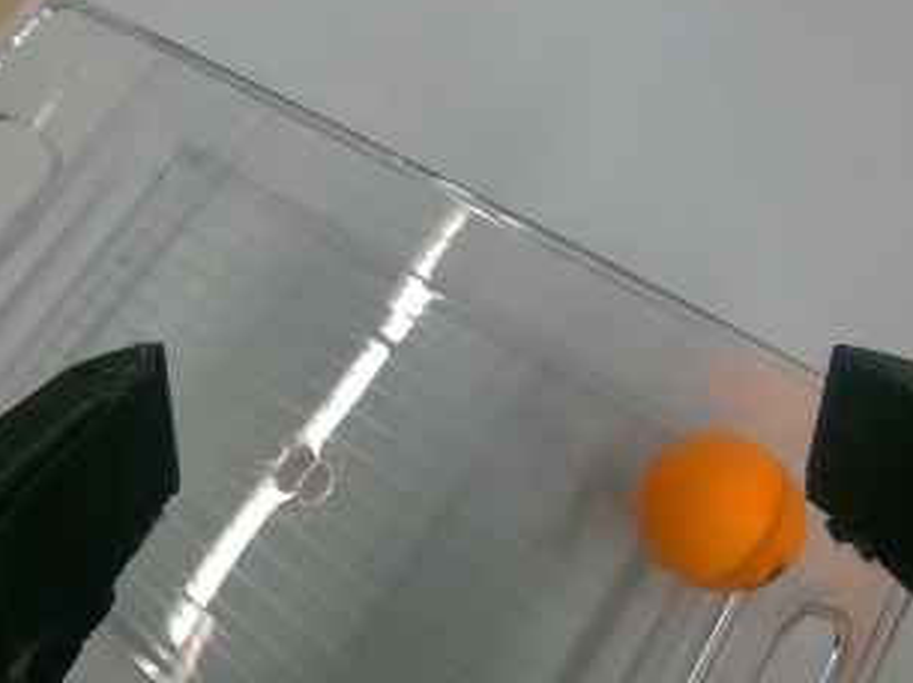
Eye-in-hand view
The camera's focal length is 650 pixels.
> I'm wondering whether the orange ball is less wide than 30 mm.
No.
